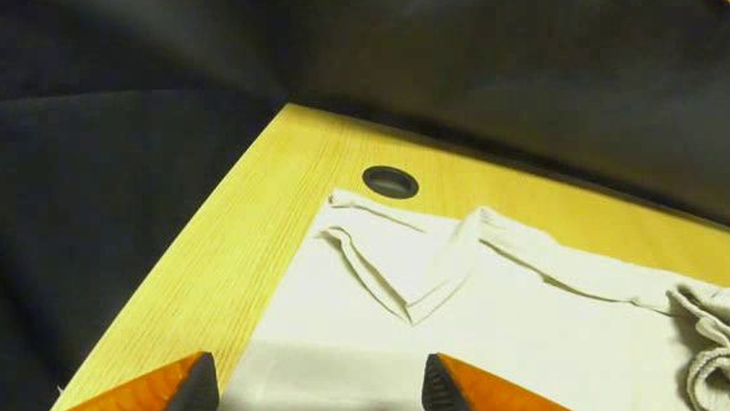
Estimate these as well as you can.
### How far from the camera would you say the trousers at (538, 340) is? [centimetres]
roughly 25.0 centimetres

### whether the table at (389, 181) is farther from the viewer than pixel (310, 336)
yes

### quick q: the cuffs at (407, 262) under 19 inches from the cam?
yes

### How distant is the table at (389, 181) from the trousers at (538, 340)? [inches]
roughly 8.2 inches

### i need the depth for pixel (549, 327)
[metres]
roughly 0.261 metres

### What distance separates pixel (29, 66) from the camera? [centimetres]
roughly 29.2 centimetres

